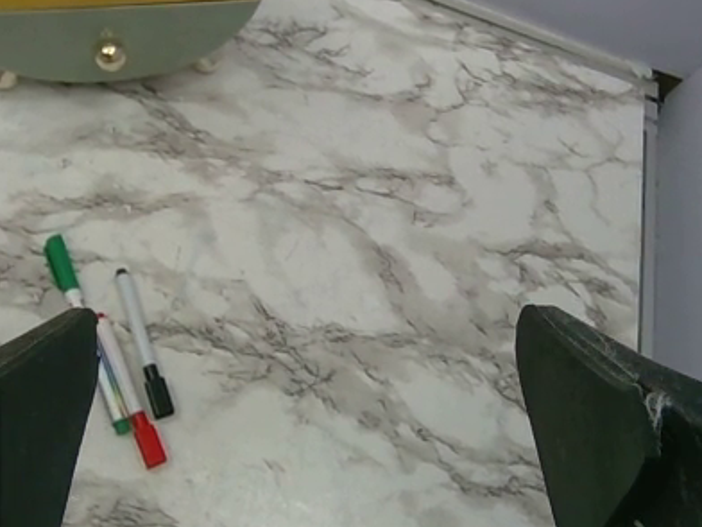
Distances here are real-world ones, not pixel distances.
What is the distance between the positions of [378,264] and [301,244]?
6.0 centimetres

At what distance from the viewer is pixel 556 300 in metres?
0.56

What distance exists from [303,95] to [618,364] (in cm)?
50.8

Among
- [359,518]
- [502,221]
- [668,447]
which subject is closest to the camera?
[668,447]

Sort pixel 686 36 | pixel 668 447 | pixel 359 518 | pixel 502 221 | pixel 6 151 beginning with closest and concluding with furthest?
1. pixel 668 447
2. pixel 359 518
3. pixel 6 151
4. pixel 502 221
5. pixel 686 36

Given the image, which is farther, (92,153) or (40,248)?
(92,153)

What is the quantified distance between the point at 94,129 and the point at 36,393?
447 millimetres

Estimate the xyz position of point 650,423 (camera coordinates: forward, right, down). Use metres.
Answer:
(0.090, 0.038, 0.020)

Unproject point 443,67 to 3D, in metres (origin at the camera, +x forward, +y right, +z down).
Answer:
(0.638, 0.084, -0.179)

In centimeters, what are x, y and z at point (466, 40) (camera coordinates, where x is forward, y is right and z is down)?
(66.1, 10.9, -21.2)

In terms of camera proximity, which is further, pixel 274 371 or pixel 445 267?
pixel 445 267

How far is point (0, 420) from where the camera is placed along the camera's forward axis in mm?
103

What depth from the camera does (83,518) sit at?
1.350ft

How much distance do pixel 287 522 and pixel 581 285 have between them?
294mm

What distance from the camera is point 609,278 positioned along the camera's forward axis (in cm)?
57.9

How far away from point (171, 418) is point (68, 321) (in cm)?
33.2

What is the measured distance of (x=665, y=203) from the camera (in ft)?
2.22

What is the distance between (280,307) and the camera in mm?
498

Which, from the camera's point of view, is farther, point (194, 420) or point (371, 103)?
point (371, 103)

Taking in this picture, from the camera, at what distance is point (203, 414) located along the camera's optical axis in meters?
0.45

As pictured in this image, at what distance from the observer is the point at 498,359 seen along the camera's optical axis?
52.2cm

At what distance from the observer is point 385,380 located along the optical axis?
494mm

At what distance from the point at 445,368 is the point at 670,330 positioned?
223 millimetres
